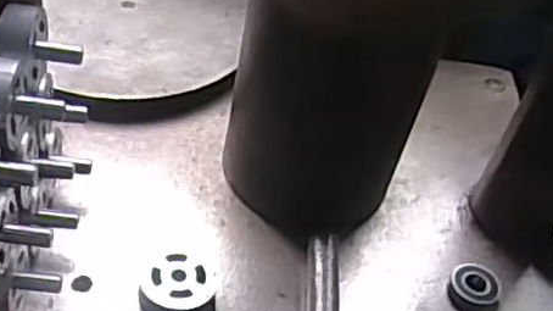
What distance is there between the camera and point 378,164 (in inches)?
22.61

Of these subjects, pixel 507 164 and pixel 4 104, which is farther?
pixel 507 164

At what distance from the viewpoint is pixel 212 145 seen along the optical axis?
630mm

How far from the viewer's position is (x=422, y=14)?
0.459m

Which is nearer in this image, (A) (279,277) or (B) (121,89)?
(A) (279,277)

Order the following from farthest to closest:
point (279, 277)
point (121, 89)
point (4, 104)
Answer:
point (121, 89)
point (279, 277)
point (4, 104)

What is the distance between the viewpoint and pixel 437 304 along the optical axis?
1.822ft

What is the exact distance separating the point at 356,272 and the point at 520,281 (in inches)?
4.77

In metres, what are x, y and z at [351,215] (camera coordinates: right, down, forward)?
(0.054, 0.045, 0.585)

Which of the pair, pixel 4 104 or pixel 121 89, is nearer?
pixel 4 104

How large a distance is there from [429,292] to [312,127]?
0.155 m

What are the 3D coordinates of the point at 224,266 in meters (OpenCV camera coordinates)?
(-0.038, 0.079, 0.547)

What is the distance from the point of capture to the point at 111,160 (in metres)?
0.601

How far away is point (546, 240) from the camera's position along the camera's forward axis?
59.2 centimetres

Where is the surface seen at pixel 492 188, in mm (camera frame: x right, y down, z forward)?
(159, 25, 598)

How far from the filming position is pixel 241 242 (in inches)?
22.22

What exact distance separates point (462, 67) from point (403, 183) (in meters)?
0.192

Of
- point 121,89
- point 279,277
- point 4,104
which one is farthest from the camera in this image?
point 121,89

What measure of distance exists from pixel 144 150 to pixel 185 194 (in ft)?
0.176

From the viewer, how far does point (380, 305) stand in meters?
0.552

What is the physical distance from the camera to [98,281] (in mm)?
522

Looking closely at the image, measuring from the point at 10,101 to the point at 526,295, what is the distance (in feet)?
1.267

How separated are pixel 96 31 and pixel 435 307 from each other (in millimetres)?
373
